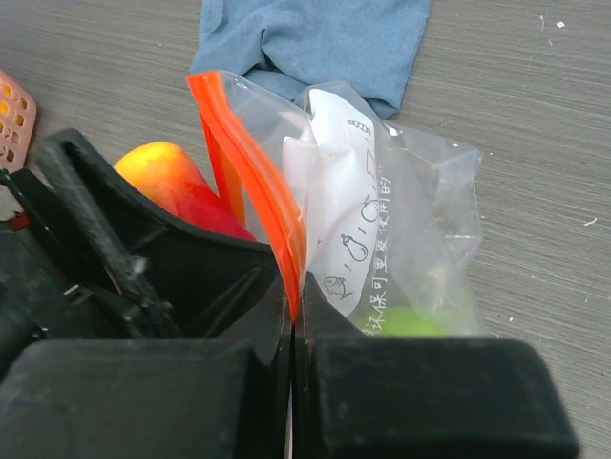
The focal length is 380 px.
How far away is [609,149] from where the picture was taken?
1.103ft

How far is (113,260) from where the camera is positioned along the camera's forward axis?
0.344 feet

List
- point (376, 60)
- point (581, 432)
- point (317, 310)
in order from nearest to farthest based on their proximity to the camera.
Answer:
1. point (317, 310)
2. point (581, 432)
3. point (376, 60)

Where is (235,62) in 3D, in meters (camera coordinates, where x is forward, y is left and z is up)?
(0.378, 0.066, 0.173)

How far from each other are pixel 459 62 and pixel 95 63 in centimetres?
42.6

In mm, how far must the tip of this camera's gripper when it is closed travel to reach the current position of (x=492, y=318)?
238

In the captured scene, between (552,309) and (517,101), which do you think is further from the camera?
(517,101)

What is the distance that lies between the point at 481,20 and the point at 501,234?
235 mm

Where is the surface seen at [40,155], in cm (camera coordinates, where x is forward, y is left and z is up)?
(9.5, 6.7, 2.0)

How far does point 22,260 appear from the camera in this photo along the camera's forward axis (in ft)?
0.35

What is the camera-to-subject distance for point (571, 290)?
0.31 m

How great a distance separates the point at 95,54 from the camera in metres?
0.46

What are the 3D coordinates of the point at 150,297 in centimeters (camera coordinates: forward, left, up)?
(11.0, 4.4, -1.9)

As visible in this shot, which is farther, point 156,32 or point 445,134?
point 156,32

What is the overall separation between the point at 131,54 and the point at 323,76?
0.26 m

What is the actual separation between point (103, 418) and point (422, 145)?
1.208ft

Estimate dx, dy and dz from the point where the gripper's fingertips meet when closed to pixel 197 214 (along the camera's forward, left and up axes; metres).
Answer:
(0.011, 0.042, 0.026)

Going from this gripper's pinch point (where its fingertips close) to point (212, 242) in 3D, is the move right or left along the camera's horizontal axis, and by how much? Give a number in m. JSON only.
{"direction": "left", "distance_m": 0.030}

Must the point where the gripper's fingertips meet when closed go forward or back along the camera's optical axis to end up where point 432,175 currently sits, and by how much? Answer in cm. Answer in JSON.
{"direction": "forward", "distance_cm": 19.6}

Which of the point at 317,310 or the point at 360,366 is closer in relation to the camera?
the point at 360,366

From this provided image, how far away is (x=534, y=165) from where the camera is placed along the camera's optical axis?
0.34m

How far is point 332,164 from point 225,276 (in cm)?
6.6

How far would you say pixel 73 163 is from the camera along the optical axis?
0.10 metres

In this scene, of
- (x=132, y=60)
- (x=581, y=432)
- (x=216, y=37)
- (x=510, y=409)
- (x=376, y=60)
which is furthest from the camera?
(x=132, y=60)

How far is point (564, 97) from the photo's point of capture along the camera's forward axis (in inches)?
14.02

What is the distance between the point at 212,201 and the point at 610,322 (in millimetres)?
329

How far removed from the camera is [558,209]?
12.96 inches
